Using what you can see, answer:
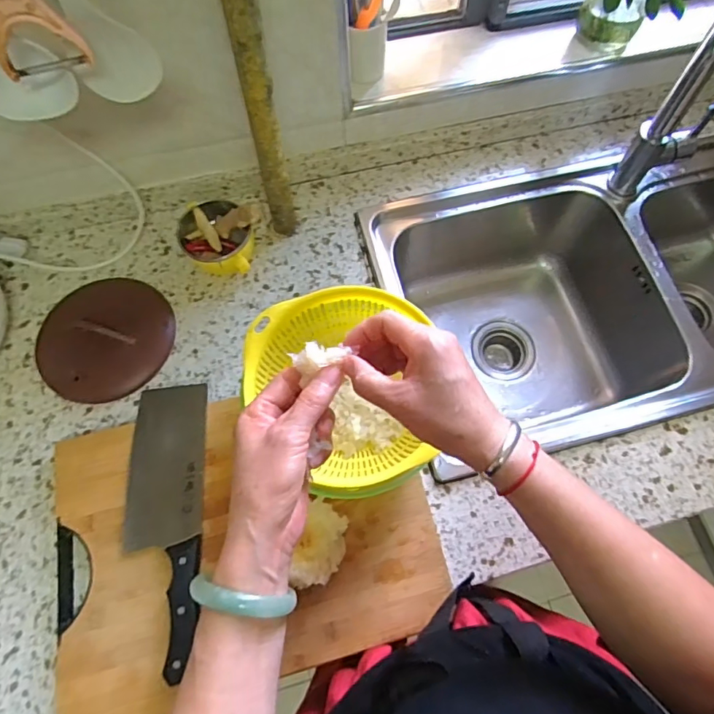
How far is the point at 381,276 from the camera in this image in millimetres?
692

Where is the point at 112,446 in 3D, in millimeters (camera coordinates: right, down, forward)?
(-279, 101, 608)

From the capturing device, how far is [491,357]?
0.941 meters

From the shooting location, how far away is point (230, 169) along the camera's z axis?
70.4cm

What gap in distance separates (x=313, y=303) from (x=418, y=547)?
0.291 meters

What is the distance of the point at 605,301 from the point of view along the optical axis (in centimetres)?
79.8

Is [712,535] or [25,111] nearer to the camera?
[25,111]

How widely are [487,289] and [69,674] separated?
2.585 ft

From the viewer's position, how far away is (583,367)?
854 millimetres

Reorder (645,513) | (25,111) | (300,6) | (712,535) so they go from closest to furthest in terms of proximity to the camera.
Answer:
(25,111)
(300,6)
(645,513)
(712,535)

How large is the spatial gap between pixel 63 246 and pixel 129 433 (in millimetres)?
306

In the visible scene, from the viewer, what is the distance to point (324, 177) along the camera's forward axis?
75.4cm

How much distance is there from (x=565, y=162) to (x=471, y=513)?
0.552 meters

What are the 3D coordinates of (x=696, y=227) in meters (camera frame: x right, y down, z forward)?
(0.643, -0.245, 0.900)

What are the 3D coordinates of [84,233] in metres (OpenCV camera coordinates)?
(-0.386, -0.179, 0.734)

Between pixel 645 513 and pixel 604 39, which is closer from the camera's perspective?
pixel 645 513

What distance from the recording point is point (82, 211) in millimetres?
706

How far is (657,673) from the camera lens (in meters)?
0.315

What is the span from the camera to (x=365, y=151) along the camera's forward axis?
729mm

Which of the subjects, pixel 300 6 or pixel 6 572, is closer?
pixel 300 6

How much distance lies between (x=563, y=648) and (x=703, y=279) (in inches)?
31.38

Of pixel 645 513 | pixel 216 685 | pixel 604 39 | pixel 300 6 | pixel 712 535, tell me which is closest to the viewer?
pixel 216 685

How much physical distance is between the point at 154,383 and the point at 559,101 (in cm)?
70.7
